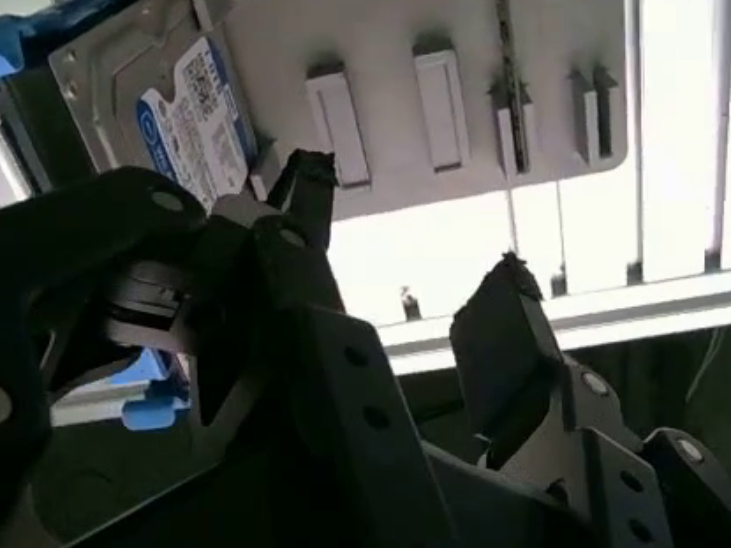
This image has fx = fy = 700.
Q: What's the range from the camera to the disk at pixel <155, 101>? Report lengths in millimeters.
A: 216 millimeters
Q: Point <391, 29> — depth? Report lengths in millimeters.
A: 299 millimeters
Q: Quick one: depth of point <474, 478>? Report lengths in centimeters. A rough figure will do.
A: 9 centimeters
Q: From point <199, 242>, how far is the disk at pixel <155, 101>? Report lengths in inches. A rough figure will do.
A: 5 inches
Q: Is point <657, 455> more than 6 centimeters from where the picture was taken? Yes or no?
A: Yes
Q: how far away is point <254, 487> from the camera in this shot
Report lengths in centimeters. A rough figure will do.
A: 8 centimeters
